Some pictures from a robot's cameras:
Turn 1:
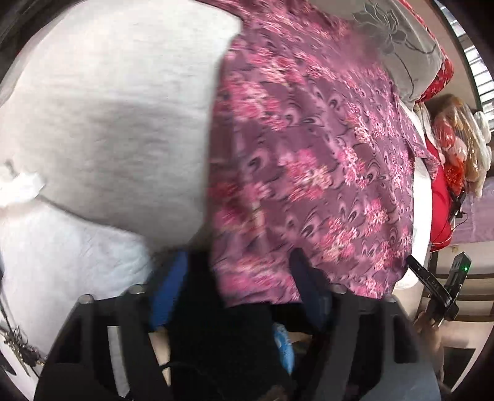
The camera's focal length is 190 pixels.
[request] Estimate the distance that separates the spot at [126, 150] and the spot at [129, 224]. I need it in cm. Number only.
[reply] 6.6
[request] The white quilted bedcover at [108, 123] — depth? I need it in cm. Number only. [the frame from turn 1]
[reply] 11.5
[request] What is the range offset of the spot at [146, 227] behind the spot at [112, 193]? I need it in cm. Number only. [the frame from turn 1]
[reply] 2.0
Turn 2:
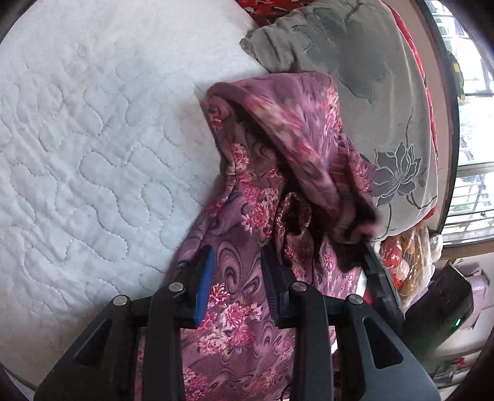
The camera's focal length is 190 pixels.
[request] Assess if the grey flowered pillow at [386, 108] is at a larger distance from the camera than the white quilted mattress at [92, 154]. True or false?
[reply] True.
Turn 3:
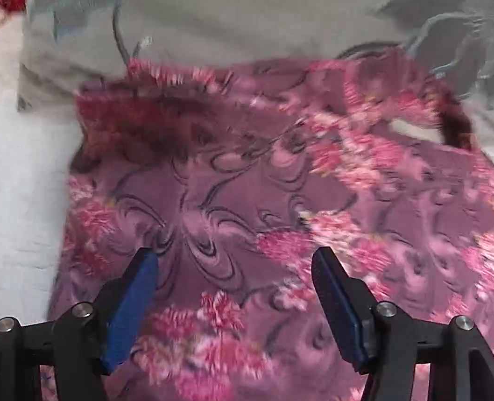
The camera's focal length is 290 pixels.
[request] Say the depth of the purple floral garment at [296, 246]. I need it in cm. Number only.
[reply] 15.9
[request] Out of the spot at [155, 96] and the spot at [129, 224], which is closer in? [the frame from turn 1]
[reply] spot at [155, 96]
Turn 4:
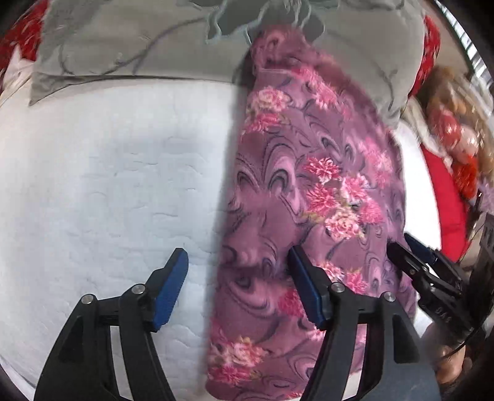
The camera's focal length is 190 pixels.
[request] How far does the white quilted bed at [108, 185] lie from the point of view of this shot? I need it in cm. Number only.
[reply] 12.2
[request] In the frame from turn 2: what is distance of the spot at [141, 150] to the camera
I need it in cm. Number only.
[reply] 10.8
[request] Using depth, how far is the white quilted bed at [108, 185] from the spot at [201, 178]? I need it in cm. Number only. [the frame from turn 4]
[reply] 7.8
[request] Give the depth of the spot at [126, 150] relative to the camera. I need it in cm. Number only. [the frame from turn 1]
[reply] 12.9
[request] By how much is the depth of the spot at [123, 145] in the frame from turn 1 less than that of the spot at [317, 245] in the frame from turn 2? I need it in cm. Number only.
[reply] 4.9
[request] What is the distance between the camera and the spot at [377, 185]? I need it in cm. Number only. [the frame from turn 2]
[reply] 31.8
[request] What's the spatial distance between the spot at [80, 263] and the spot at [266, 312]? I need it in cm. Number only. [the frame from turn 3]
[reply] 10.3
